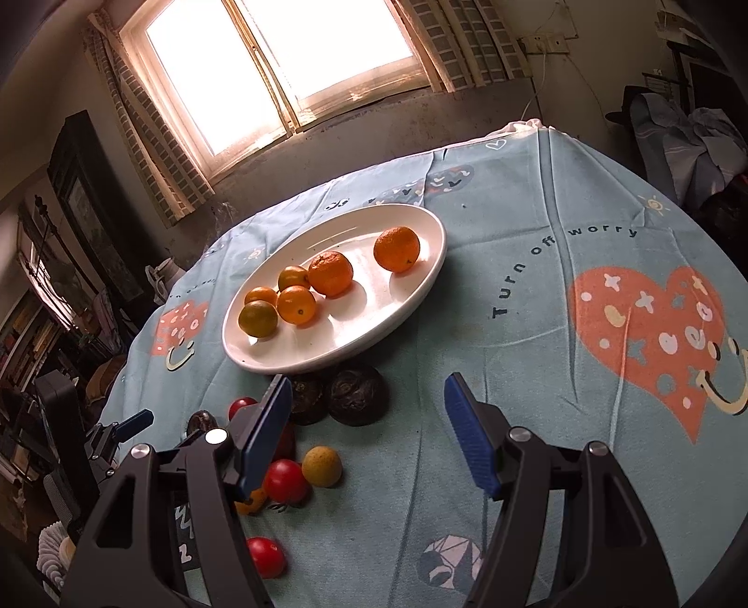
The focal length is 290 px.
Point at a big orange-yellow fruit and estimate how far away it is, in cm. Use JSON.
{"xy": [331, 271], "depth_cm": 27.3}
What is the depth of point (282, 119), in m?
0.862
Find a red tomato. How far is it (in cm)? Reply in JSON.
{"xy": [286, 486], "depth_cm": 14.6}
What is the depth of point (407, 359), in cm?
20.4
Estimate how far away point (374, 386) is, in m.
0.181
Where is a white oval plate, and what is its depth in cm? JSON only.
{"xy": [351, 322], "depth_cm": 25.4}
